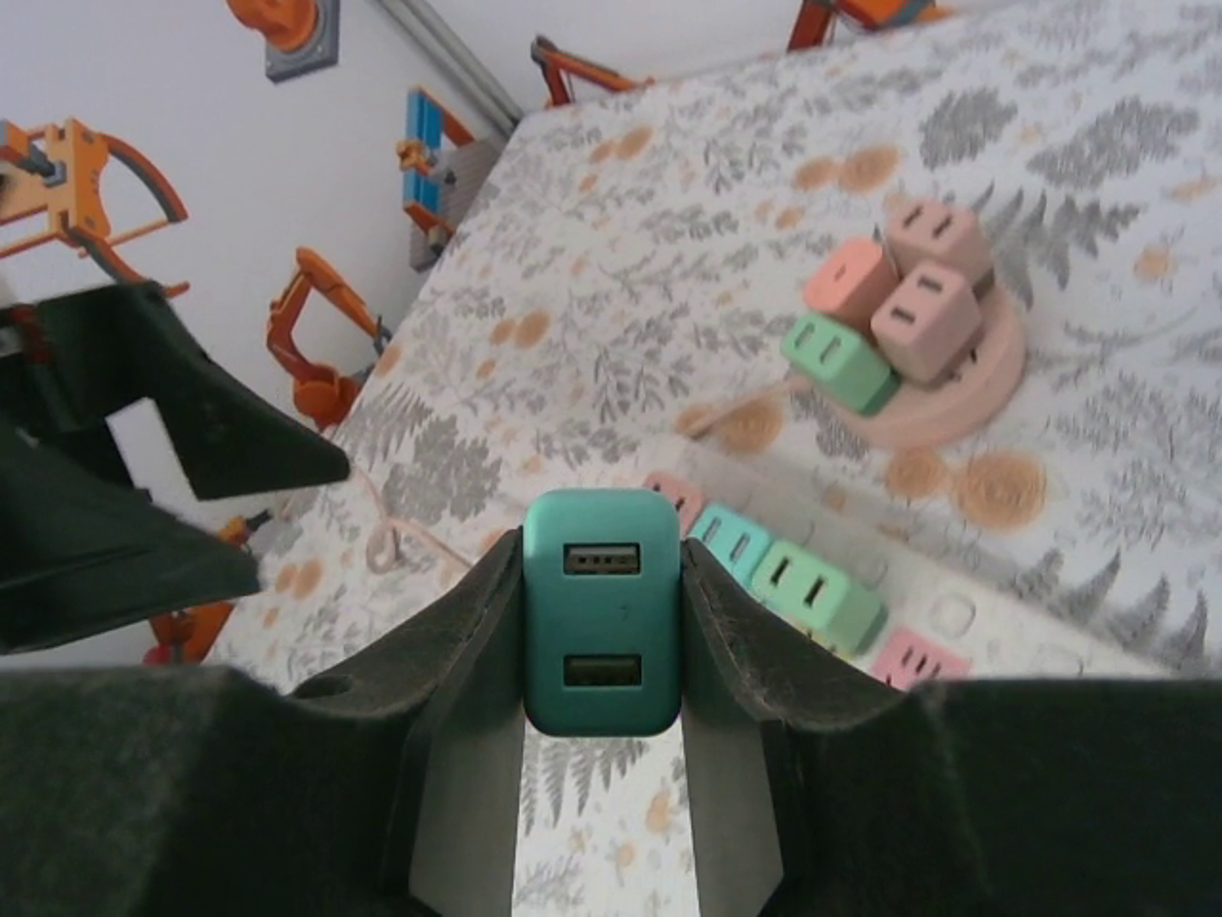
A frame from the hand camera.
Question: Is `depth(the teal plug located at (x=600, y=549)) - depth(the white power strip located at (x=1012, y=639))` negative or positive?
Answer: negative

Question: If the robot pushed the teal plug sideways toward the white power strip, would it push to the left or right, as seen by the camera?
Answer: right

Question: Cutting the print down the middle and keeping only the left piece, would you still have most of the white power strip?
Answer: no

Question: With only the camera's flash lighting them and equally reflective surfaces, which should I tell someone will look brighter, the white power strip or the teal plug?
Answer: the teal plug

